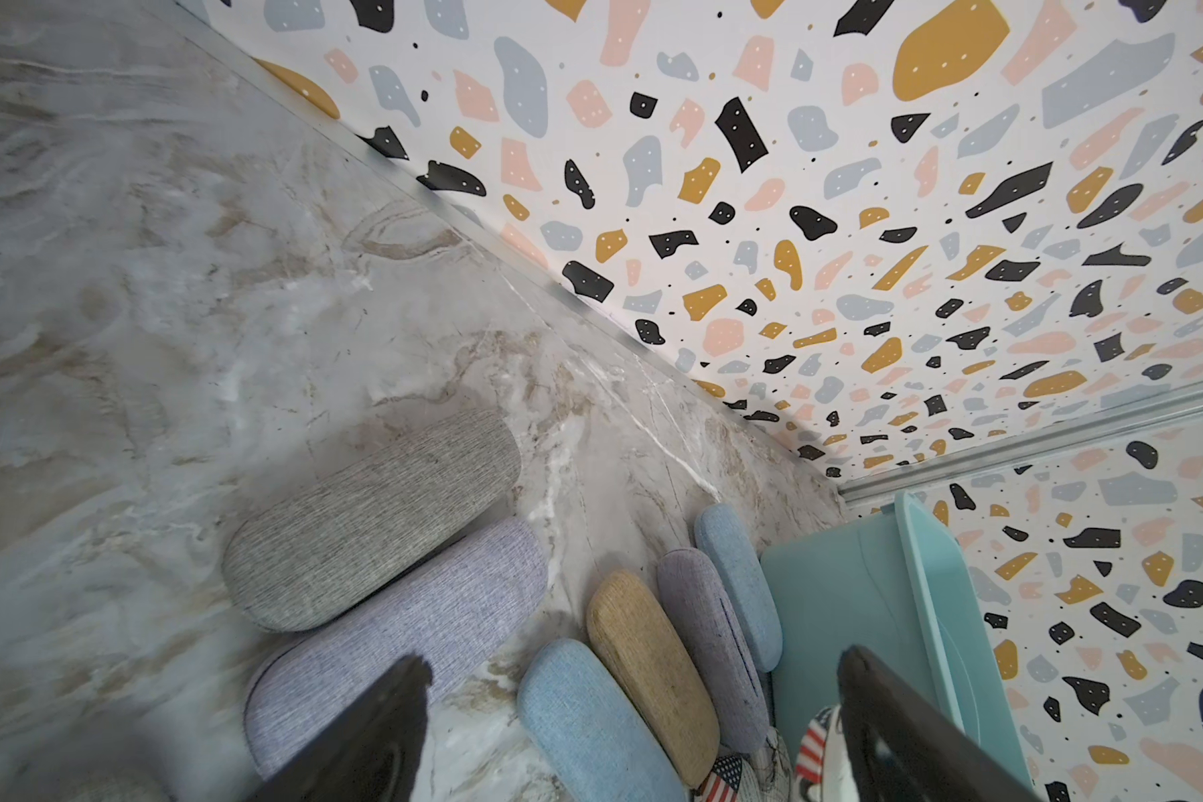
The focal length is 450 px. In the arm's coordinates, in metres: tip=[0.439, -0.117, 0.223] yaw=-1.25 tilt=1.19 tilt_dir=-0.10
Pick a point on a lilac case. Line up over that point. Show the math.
Lilac case: pixel (412, 626)
Where the gripper would land: (331, 696)
Gap right in the picture ≈ 0.019 m
Gap up in the picture ≈ 0.028 m
Picture right, in the arm's axes = (cos(yaw), sin(yaw)) = (cos(-1.25), sin(-1.25)) = (0.315, -0.949)
Picture up, in the arm's axes = (-sin(yaw), cos(yaw)) = (0.949, 0.315)
Move = gap right × picture right + gap up × picture up = 0.019 × (0.315, -0.949) + 0.028 × (0.949, 0.315) = (0.033, -0.009) m
New position = tip + move = (0.439, -0.117) + (0.033, -0.009) = (0.472, -0.126) m
Distance to move = √(0.033² + (-0.009)²) = 0.034 m
Lined up before the move (within 0.02 m)? 0.034 ≥ 0.02, so no
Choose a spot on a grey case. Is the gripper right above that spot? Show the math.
Grey case: pixel (371, 514)
Where the gripper would land: (331, 696)
Gap right in the picture ≈ -0.015 m (measured parallel to the ground, though from here the point appears right of the landing spot)
Gap up in the picture ≈ 0.073 m
Picture right, in the arm's axes = (cos(yaw), sin(yaw)) = (cos(-1.25), sin(-1.25)) = (0.315, -0.949)
Picture up, in the arm's axes = (-sin(yaw), cos(yaw)) = (0.949, 0.315)
Move = gap right × picture right + gap up × picture up = -0.015 × (0.315, -0.949) + 0.073 × (0.949, 0.315) = (0.065, 0.037) m
New position = tip + move = (0.439, -0.117) + (0.065, 0.037) = (0.504, -0.080) m
Distance to move = √(0.065² + 0.037²) = 0.075 m
Lined up (within 0.02 m)? 0.075 ≥ 0.02, so no
